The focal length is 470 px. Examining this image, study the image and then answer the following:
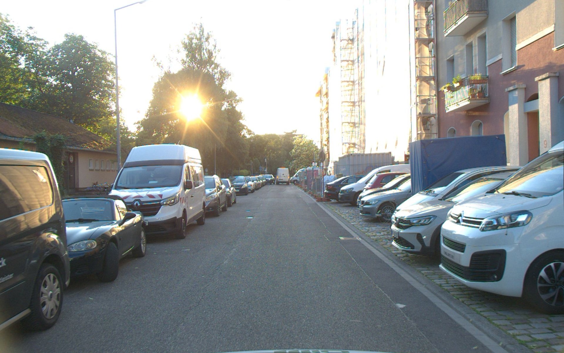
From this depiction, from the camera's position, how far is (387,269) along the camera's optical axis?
8092mm

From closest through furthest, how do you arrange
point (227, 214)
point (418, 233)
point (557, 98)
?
point (418, 233)
point (557, 98)
point (227, 214)

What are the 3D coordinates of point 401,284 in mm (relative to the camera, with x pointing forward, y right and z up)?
(6978, 1697, -1557)

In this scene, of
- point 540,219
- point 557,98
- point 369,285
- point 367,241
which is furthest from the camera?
point 557,98

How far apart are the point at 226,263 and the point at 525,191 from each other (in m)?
4.95

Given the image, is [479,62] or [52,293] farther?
[479,62]

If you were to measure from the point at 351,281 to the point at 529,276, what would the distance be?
2628 millimetres

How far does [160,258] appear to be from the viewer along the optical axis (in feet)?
30.1

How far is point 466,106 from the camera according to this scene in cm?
2081

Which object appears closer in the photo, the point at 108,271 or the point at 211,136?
the point at 108,271

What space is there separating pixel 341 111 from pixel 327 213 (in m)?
29.5

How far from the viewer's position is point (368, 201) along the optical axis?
1556cm

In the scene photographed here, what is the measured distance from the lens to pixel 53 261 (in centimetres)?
521

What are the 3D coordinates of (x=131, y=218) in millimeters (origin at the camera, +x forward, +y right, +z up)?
(8186, -2679, -732)

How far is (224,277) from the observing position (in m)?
7.25

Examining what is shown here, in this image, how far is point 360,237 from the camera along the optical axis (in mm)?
12548

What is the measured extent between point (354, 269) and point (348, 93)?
41.7 m

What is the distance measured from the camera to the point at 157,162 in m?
12.9

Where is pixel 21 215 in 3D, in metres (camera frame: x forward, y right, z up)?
(4.53, -2.54, -0.38)

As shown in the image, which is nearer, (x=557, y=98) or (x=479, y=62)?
(x=557, y=98)

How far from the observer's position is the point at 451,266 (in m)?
6.31

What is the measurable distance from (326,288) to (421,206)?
10.3 feet

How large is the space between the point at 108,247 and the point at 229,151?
5581 centimetres
